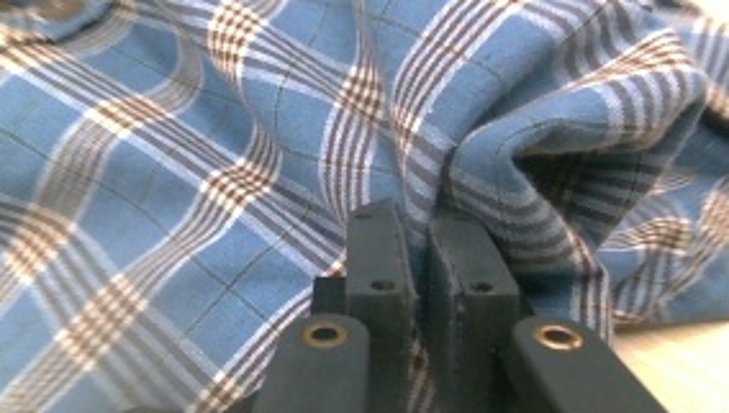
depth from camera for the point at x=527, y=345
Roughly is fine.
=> Roughly 7 cm from the viewpoint.
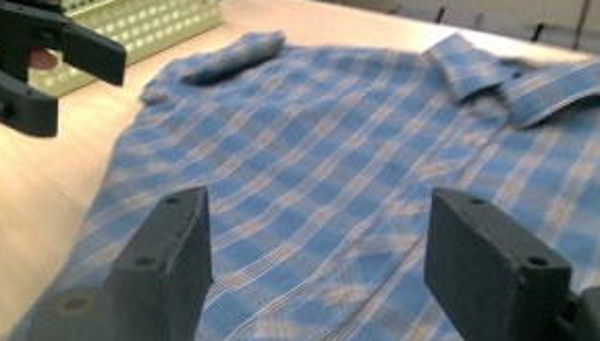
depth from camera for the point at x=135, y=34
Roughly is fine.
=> Roughly 57 cm from the viewpoint.
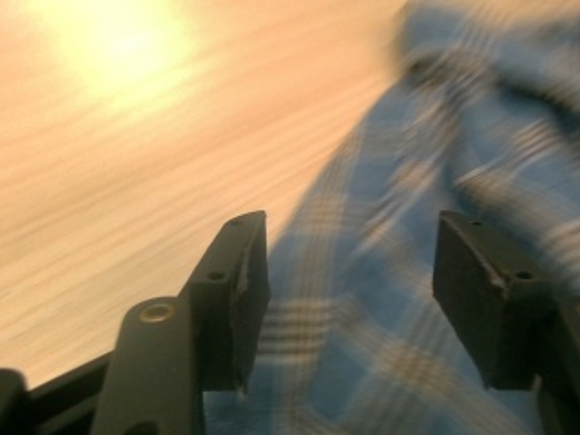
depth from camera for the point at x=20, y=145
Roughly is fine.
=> Roughly 15 cm from the viewpoint.
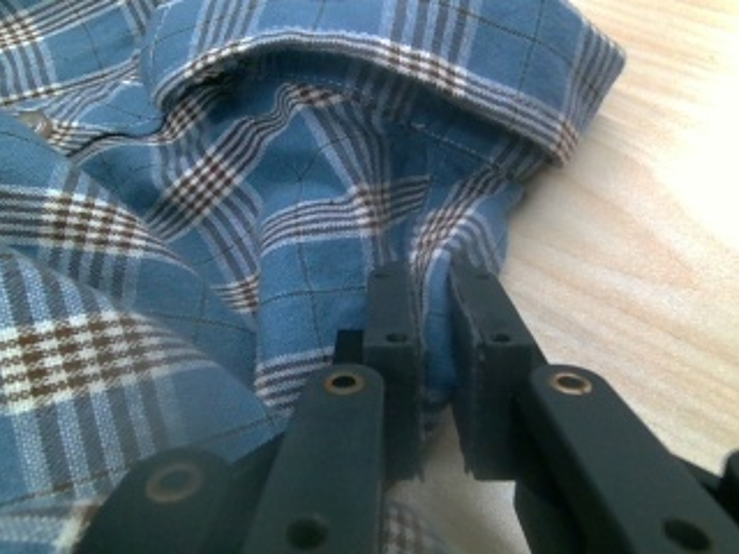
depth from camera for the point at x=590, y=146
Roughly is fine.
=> Roughly 14 cm from the viewpoint.
